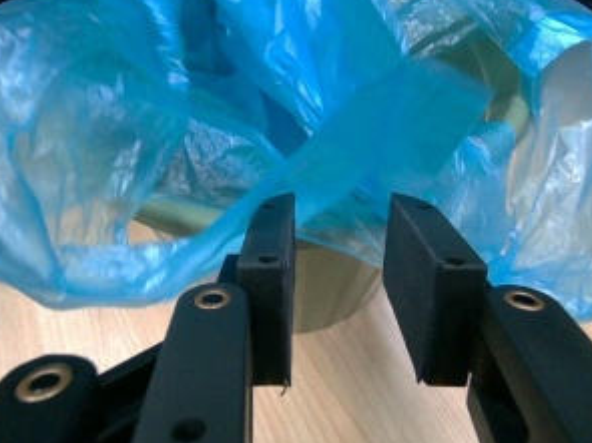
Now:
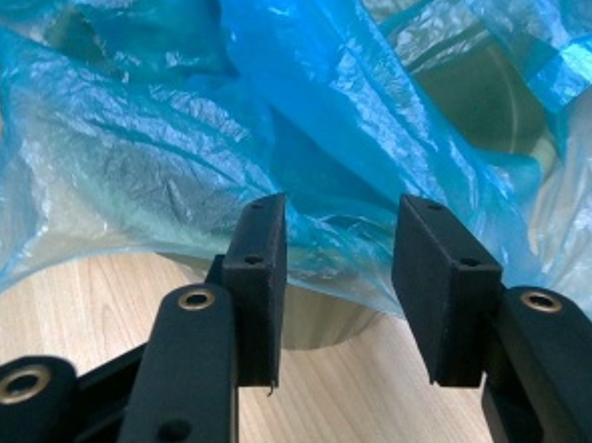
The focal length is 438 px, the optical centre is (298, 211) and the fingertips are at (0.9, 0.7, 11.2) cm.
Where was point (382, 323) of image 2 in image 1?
[370, 305]
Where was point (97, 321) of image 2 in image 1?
[92, 310]
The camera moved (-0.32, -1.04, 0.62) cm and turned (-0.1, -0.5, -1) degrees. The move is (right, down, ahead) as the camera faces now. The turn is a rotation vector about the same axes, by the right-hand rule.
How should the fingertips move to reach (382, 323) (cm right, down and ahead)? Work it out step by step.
Match in image 1: (370, 305)
Lens distortion: small, but the parallax is too slight for a reliable depth
Depth by eye ≈ 31.7 cm
Right of the camera = (x − centre x) × depth ÷ focal length = (382 − 298) × 31.7 ÷ 438 = 6.1 cm
Down from the camera = (y − centre y) × depth ÷ focal length = (323 − 211) × 31.7 ÷ 438 = 8.1 cm
Offset = (right, down, depth) − fingertips = (6.1, 8.1, 31.7) − (0.9, 0.7, 11.2) = (5.2, 7.4, 20.5) cm
Between the fingers? no
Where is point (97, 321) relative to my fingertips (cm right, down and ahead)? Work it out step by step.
Match in image 1: (92, 310)
Lens distortion: small
Corrected for the turn = (92, 310) rotated by (0.1, 0.5, 1) degrees = (95, 305)
Shift in y = 305 − 321 = -16 px
Pixels from centre = 305 − 211 = 94 px
Depth = (focal length × move down − pixels from centre × move ahead) ÷ shift = (438 × (-1.04) − 94 × 0.62) ÷ (-16) = (-455.52 − 58.28) ÷ (-16) = -513.8 ÷ (-16) = 32.1 cm
Right of the camera = (x − centre x) × depth ÷ focal length = (97 − 298) × 32.1 ÷ 438 = -14.7 cm
Down from the camera = (y − centre y) × depth ÷ focal length = (321 − 211) × 32.1 ÷ 438 = 8.1 cm
Offset = (right, down, depth) − fingertips = (-14.7, 8.1, 32.1) − (0.9, 0.7, 11.2) = (-15.6, 7.4, 20.9) cm
Between the fingers? no
